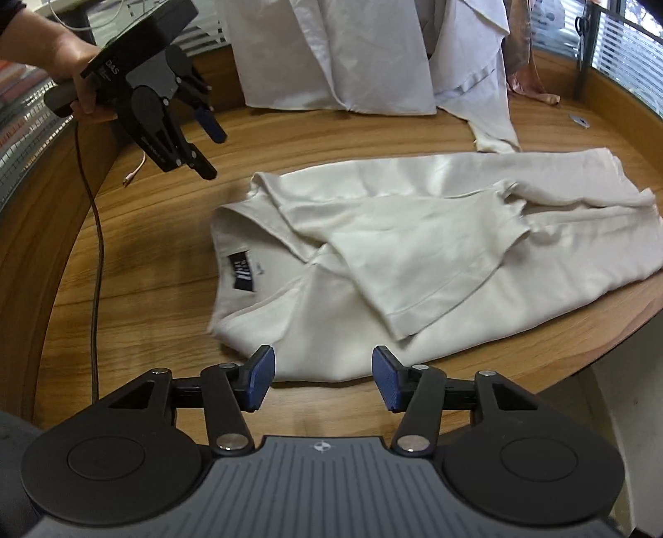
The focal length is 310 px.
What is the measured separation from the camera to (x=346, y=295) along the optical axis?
254mm

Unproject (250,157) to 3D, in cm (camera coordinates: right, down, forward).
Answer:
(-10.2, -17.9, 42.0)

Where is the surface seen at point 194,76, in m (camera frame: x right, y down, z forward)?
(-0.132, -0.214, 0.254)

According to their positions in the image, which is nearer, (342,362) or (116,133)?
(342,362)

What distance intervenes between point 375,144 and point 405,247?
8.57 inches

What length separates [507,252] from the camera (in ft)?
0.90

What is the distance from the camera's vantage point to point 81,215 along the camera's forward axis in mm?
384

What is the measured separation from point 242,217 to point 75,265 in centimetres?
25.9

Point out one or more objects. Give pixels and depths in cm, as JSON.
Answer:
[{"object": "curved wooden counter", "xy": [158, 232], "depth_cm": 34.8}, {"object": "cream short-sleeved cotton shirt", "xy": [414, 257], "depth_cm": 27.2}]

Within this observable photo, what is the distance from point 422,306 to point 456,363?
2.23 inches

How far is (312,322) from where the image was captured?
0.24m

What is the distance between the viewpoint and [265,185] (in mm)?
350

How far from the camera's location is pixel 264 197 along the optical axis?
1.130ft

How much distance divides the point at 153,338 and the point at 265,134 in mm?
359

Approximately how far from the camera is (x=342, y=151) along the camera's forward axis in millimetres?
409

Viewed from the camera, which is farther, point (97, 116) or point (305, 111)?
point (305, 111)

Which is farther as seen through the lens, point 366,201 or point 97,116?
point 366,201

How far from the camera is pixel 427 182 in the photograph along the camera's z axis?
0.35 meters
